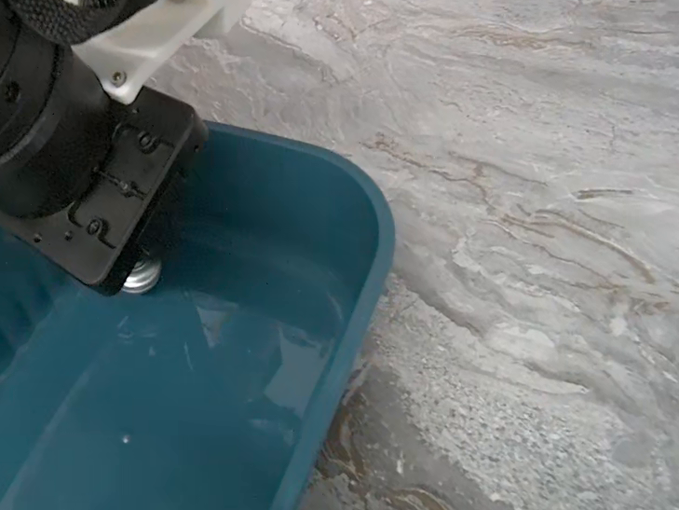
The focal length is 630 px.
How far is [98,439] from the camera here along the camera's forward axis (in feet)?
0.846

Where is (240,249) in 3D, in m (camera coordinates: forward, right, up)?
(0.323, -0.051, 0.003)

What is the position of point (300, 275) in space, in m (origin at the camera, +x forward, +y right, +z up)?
(0.315, -0.021, -0.009)

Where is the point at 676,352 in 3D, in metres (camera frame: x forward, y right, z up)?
(0.308, 0.122, -0.034)

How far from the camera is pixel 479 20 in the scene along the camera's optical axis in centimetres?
46.3

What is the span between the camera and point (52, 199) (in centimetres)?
19.4

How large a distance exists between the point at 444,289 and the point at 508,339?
3.2 cm

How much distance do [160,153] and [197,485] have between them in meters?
0.126

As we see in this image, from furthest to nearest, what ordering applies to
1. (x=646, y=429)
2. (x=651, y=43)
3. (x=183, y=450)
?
(x=651, y=43) > (x=646, y=429) > (x=183, y=450)

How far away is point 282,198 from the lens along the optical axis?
29.8cm

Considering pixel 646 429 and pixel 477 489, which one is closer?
pixel 477 489

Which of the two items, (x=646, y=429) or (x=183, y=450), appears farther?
(x=646, y=429)

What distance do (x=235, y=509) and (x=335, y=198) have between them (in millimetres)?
126

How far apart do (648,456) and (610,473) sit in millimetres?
15

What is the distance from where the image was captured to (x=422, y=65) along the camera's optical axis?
43.1 centimetres

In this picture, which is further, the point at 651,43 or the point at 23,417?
the point at 651,43

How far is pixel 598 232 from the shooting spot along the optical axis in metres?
0.347

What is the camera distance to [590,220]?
35.2cm

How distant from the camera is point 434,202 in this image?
356mm

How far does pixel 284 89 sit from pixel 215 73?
5.3 cm

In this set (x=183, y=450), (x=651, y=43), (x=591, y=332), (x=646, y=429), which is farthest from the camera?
(x=651, y=43)

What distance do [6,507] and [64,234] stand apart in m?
0.118

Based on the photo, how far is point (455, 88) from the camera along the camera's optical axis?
16.35 inches
